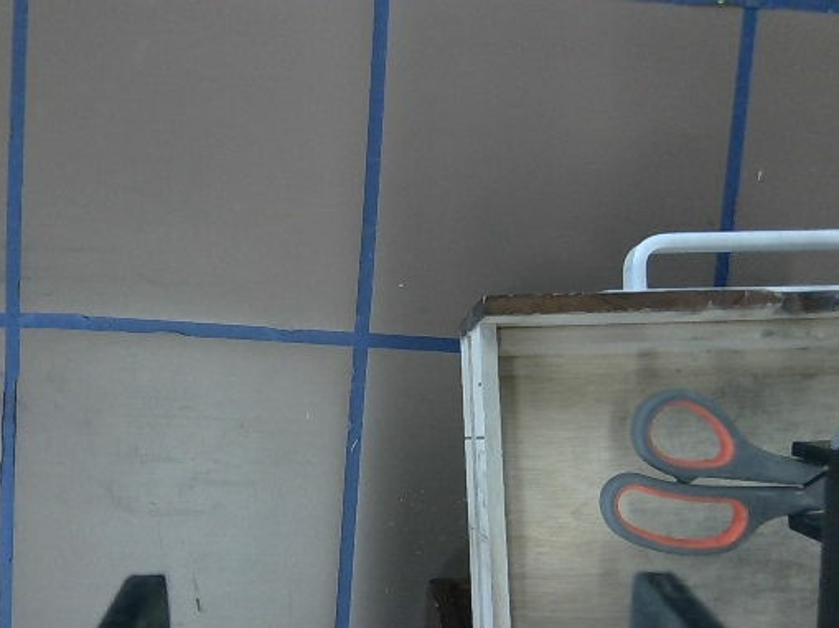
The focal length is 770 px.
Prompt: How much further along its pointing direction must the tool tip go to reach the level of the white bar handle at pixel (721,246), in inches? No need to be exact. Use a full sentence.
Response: Measured along the approach axis, the fingertips are short of the white bar handle at pixel (721,246) by 10 in.

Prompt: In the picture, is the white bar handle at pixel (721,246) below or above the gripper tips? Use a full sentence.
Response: The white bar handle at pixel (721,246) appears above the gripper tips in the picture.

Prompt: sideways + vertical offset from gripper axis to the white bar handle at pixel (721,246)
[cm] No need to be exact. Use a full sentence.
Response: The in-plane displacement from the gripper axis to the white bar handle at pixel (721,246) amounts to 17 cm right and 6 cm up.

